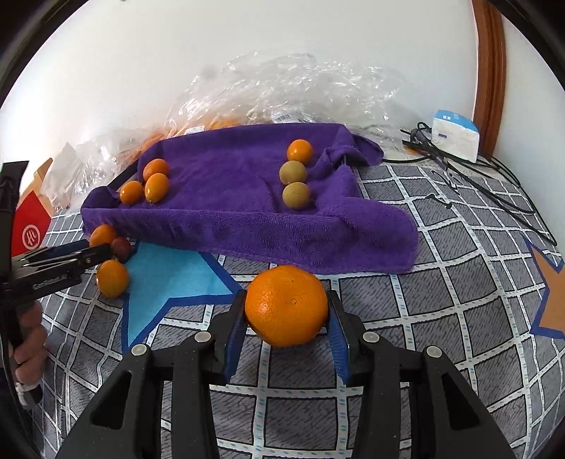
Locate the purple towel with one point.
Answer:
(230, 211)

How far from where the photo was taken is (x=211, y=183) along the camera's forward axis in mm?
240

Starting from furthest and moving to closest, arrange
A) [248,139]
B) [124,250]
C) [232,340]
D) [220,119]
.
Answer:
[220,119] → [248,139] → [124,250] → [232,340]

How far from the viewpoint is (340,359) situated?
0.237 ft

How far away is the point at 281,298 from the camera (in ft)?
0.303

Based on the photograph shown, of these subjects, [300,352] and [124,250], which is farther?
[124,250]

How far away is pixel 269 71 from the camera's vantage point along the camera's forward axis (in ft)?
1.053

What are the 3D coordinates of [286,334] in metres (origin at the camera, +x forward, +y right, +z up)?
(0.089, 0.000, -0.041)

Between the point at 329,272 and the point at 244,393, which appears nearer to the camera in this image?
the point at 244,393

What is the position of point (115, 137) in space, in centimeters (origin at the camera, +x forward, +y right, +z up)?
(31.4, -36.0, 21.8)

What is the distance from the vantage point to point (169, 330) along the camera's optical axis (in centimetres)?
12.7

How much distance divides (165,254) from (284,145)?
0.208 m

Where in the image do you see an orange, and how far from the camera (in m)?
(286, 305), 0.091 m

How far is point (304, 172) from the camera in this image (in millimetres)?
203

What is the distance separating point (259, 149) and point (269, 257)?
0.197 m

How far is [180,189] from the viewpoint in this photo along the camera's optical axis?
24.1 cm

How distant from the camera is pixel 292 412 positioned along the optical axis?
87 millimetres

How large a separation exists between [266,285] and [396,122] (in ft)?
1.225

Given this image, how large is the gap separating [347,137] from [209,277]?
0.694 ft
